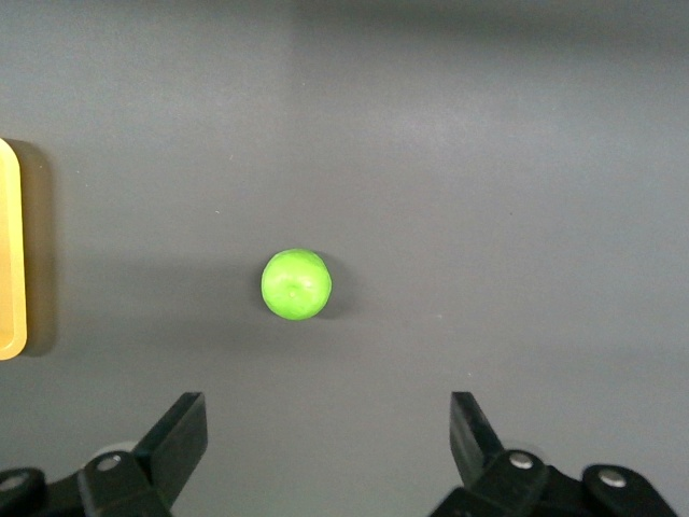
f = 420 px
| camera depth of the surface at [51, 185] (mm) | 481 |
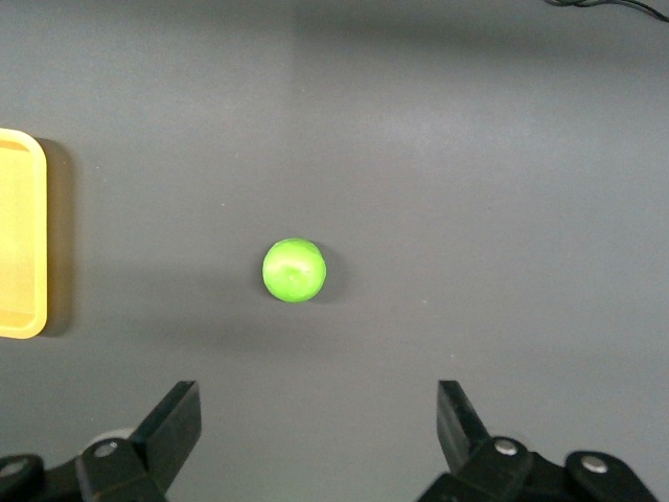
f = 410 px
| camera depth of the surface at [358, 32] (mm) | 477 |
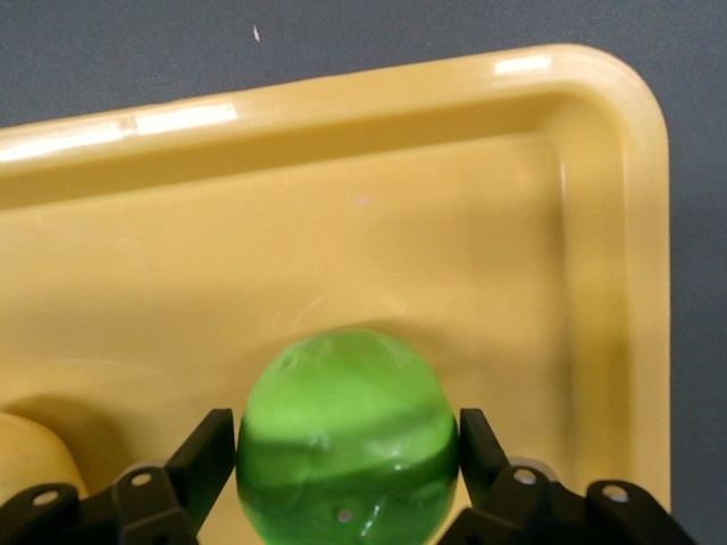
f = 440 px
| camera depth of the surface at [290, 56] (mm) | 162 |
